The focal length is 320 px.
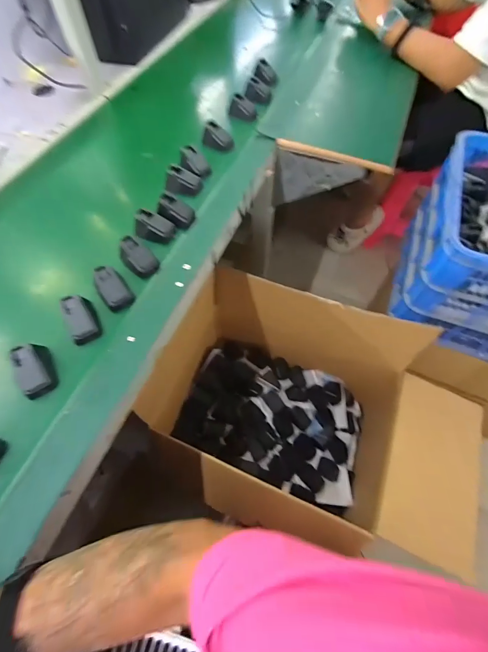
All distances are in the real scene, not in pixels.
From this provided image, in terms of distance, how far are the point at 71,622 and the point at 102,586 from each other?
28mm

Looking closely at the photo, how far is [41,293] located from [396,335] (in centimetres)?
94.9

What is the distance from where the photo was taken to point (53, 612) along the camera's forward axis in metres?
0.240

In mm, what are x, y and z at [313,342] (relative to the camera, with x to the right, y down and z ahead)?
(169, 37, 786)

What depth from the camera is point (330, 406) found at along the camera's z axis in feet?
3.104

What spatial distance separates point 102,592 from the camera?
24.2 centimetres

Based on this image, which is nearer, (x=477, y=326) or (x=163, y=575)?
(x=163, y=575)

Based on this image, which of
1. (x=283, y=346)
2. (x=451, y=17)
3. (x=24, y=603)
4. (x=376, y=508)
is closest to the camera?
(x=24, y=603)

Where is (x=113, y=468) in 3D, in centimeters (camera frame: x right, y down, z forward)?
(-39.8, 42.6, 97.6)

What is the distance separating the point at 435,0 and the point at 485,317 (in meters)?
1.082

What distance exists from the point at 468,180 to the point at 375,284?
604 millimetres

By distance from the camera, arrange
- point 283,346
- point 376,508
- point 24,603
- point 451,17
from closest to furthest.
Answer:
point 24,603
point 376,508
point 283,346
point 451,17

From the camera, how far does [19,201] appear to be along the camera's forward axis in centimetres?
74.8

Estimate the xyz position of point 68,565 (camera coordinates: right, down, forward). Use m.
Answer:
(-0.139, 0.188, 0.257)

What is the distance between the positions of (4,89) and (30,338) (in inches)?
26.29

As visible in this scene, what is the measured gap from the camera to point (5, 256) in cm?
77.1

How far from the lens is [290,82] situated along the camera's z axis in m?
1.061

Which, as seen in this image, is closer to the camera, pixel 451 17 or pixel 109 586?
pixel 109 586

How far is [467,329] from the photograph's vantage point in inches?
28.99

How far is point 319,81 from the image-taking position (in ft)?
3.268

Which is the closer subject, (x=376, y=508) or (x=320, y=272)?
(x=376, y=508)

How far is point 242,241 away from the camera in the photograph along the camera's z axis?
979 millimetres

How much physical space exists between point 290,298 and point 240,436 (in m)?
0.418
